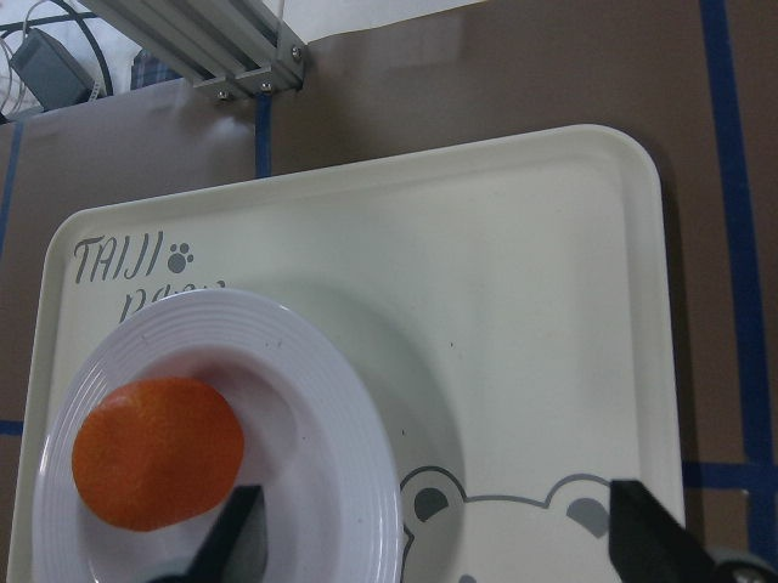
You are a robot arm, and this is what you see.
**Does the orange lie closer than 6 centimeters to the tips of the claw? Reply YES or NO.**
NO

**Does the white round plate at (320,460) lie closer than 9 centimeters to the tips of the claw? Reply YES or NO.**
NO

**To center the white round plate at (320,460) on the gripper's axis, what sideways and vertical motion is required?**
left by 4.8 centimeters, down by 4.1 centimeters

